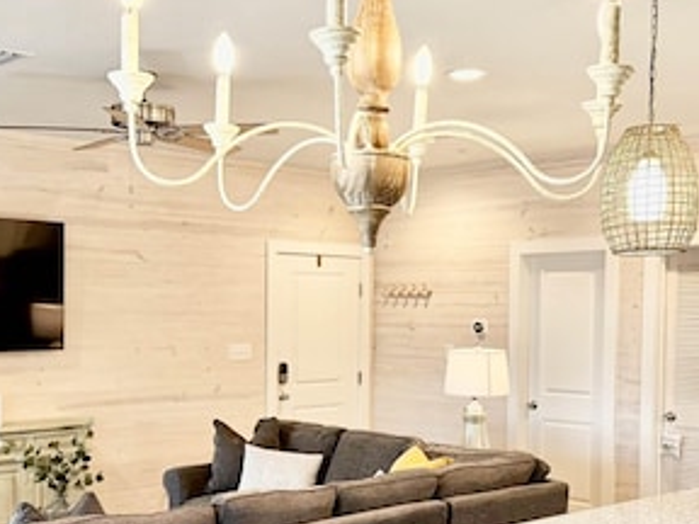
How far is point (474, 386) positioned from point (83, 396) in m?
2.49

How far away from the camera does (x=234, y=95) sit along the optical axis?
520cm

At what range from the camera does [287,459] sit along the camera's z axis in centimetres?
554

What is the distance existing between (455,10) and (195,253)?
12.9 feet

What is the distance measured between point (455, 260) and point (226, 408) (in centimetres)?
200

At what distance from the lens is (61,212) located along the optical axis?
665 cm

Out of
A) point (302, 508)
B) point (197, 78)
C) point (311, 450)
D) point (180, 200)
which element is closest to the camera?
point (302, 508)

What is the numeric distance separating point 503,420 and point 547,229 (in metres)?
1.38

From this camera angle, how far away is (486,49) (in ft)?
14.1

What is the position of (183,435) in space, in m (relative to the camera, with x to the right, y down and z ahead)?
(-1.15, 1.20, 7.16)

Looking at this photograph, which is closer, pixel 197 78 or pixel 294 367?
pixel 197 78

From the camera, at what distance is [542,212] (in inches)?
286

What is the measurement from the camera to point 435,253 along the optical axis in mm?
7975

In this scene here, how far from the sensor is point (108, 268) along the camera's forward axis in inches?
270

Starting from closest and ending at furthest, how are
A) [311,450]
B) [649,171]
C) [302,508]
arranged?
1. [649,171]
2. [302,508]
3. [311,450]

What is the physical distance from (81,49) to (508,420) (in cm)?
425

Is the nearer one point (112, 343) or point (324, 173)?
point (112, 343)

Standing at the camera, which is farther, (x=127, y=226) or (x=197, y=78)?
(x=127, y=226)

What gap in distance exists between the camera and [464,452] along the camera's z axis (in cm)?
540

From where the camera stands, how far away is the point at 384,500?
170 inches

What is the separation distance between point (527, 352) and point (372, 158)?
5.95 m

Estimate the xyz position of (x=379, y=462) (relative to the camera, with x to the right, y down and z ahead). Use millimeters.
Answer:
(165, 1099, 5691)

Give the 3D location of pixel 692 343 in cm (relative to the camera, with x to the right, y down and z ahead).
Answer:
(211, 51, 648)
